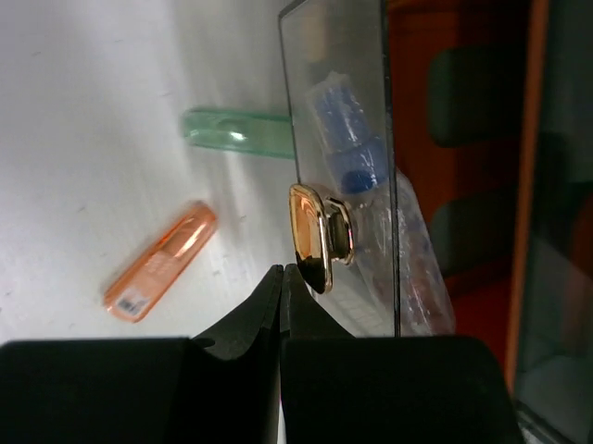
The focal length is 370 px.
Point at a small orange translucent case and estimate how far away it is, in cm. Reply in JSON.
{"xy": [134, 293], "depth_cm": 22.7}
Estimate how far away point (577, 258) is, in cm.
10.6
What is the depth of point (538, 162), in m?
0.109
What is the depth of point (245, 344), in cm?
7.1
